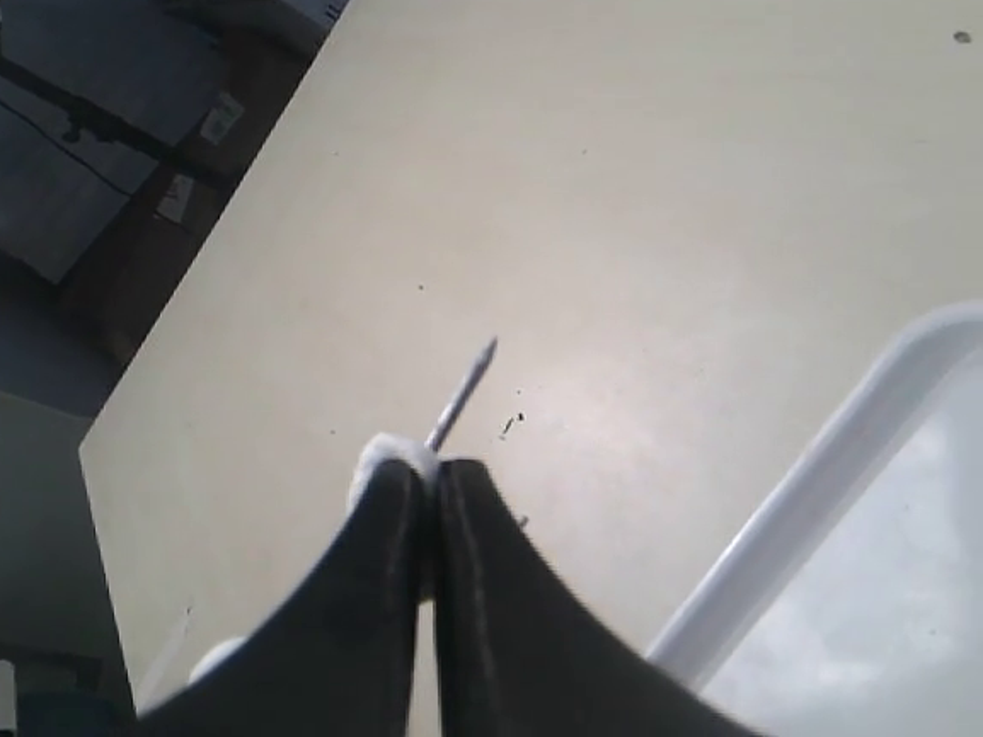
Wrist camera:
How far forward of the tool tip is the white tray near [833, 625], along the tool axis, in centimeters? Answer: 10.2
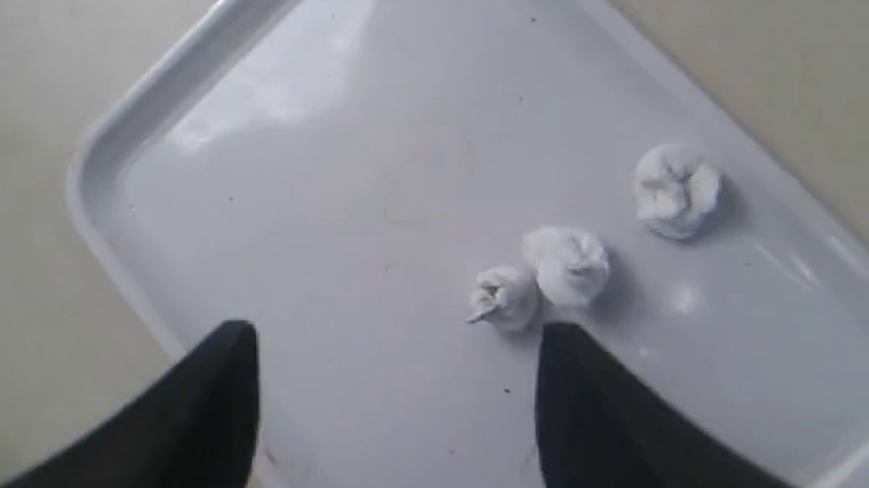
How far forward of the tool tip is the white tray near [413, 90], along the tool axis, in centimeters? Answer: 14.1
